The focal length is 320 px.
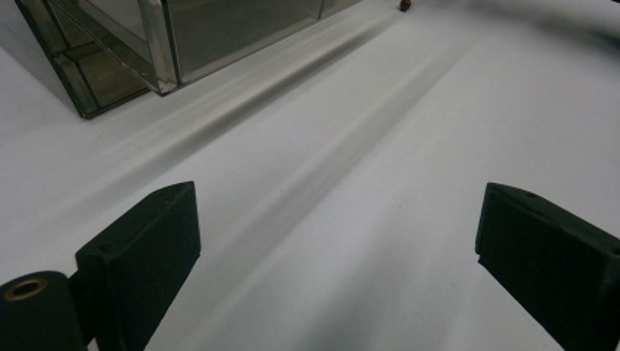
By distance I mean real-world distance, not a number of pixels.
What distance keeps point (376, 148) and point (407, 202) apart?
3.9cm

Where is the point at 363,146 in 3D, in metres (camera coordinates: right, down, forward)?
(0.032, -0.017, 0.189)

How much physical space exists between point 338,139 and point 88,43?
135 mm

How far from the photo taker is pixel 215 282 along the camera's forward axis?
0.426ft

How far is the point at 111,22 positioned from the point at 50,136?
10.2 cm

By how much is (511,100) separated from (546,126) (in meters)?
0.031

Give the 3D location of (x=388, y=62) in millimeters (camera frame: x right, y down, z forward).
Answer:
(62, -90, 252)

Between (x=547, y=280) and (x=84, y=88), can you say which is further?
(x=84, y=88)

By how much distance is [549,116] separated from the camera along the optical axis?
0.774ft

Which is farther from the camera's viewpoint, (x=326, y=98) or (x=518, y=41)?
(x=518, y=41)

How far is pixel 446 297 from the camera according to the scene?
0.139 m

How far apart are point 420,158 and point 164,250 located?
0.510 feet

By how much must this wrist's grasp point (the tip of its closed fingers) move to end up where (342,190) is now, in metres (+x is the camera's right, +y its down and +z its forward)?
(0.008, 0.000, 0.054)

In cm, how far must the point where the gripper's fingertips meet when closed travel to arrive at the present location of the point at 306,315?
5.1

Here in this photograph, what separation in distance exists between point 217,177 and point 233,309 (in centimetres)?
6.6

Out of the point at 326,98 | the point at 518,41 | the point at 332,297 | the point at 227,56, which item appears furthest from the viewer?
the point at 518,41

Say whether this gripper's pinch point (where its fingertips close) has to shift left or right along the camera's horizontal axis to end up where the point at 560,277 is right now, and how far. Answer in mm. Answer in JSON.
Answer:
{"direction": "right", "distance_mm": 42}

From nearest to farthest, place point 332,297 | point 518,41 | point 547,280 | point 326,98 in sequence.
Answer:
point 547,280 → point 332,297 → point 326,98 → point 518,41

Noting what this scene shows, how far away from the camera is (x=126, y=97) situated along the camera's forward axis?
0.596 ft

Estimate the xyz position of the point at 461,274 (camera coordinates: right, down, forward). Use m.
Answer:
(0.070, 0.046, 0.147)

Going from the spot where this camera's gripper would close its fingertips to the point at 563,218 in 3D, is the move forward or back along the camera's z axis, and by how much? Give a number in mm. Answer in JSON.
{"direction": "back", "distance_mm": 45}

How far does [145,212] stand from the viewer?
0.240 feet

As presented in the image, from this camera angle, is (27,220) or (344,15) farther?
(344,15)

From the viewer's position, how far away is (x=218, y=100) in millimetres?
198

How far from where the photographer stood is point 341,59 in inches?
9.66

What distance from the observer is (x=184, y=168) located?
0.534 feet

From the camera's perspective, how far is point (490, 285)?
145mm
